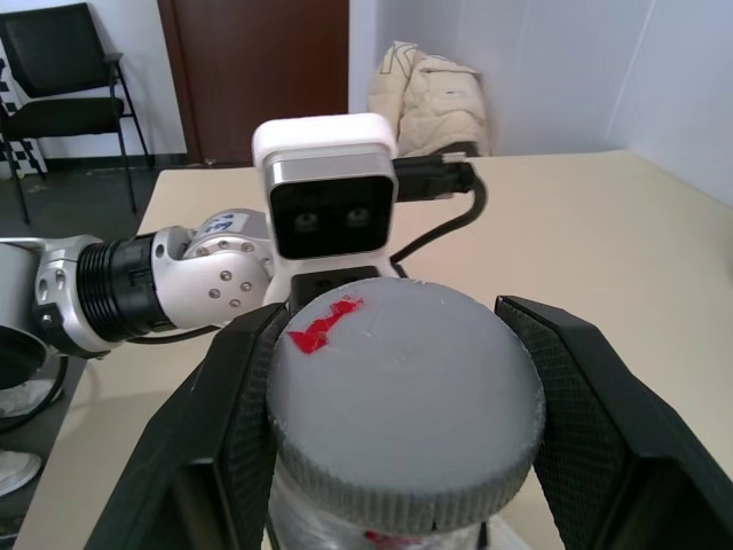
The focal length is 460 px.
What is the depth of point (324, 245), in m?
0.162
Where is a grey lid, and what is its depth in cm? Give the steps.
Pixel: (408, 423)
Edge pixels: (268, 406), (543, 406)
Size in the image = 543 − 268 = 275 px
Real size ≈ 4.6 cm
Depth = focal length × real size ÷ size in the image = 460 × 4.6 ÷ 275 = 7.7 cm
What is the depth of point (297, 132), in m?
0.141
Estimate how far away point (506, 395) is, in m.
0.076
